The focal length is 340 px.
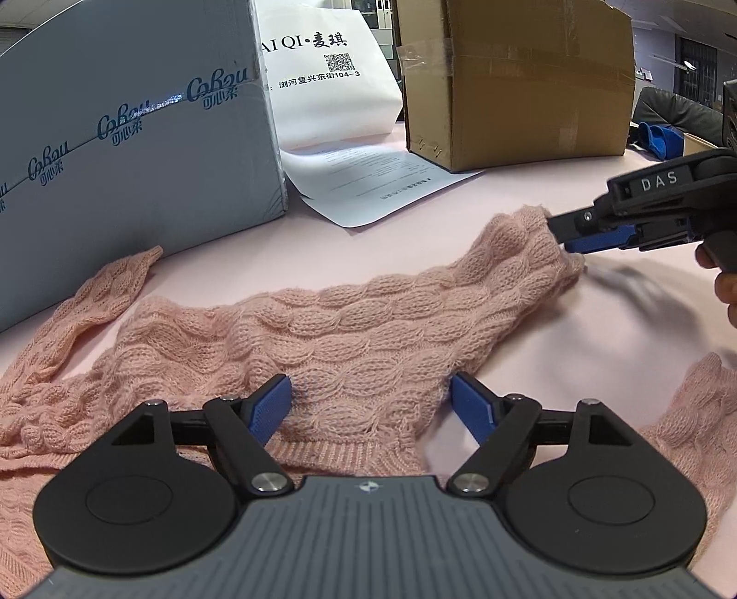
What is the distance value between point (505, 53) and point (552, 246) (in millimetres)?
284

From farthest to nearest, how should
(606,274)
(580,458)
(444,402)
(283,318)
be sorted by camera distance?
(606,274) > (283,318) > (444,402) > (580,458)

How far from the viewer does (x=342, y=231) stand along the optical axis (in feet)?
0.968

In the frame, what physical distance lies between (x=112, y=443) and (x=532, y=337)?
19.7 centimetres

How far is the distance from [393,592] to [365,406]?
0.368 feet

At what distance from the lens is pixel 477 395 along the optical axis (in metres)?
0.121

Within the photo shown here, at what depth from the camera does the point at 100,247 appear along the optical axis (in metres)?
0.257

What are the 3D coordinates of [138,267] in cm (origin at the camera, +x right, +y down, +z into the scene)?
(-20.0, -2.8, 24.9)

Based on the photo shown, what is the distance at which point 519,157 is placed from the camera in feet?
1.322

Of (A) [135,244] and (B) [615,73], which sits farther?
(B) [615,73]

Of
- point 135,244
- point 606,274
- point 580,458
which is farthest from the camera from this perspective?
point 135,244

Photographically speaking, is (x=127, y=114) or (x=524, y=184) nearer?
(x=127, y=114)

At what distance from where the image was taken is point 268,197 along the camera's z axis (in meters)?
0.311

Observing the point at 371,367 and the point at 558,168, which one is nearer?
the point at 371,367

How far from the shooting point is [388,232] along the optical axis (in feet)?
0.939

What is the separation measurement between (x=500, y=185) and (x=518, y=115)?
0.114m

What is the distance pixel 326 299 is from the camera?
0.201 meters

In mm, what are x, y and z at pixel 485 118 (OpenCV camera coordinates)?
(135, -213, 350)

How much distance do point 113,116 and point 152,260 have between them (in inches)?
5.42

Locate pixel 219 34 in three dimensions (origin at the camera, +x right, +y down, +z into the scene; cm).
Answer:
(-12.4, -21.8, 20.0)

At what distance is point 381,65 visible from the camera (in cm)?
48.8

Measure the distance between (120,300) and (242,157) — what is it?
0.543 feet

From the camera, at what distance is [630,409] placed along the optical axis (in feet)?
0.434
